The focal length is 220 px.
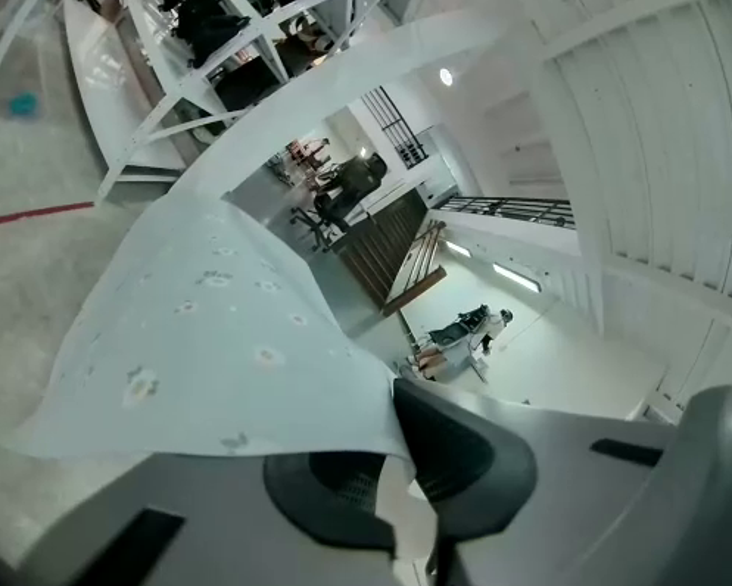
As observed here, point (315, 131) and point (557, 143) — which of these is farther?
point (315, 131)

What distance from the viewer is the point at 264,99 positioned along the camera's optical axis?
923 mm

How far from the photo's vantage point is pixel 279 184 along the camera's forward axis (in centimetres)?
279.2

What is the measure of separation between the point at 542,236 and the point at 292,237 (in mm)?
3127

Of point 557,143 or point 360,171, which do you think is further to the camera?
point 360,171

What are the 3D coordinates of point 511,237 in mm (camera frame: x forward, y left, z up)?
(2944, -2233, 834)

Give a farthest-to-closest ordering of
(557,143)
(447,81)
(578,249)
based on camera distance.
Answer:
(447,81), (578,249), (557,143)

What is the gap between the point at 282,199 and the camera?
2.521 m

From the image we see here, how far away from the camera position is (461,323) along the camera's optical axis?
8.924 ft

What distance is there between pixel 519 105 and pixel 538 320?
5756mm

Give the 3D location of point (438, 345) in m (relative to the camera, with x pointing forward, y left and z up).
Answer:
(2.773, -0.922, -0.689)

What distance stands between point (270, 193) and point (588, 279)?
401.2 centimetres

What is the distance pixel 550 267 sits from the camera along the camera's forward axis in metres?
2.713

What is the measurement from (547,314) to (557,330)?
373mm

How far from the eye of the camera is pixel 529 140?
449.5cm

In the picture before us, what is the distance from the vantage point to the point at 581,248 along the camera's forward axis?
1671 mm

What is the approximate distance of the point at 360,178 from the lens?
2.047m

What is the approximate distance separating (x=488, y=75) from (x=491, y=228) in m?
4.861

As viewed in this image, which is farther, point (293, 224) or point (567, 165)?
point (293, 224)

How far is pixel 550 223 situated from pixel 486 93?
4.906m

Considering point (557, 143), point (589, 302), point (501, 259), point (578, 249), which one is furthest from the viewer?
point (501, 259)

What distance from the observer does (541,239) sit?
2.420 m

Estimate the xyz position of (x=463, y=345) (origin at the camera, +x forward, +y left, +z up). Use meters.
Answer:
(2.645, -1.216, -0.680)
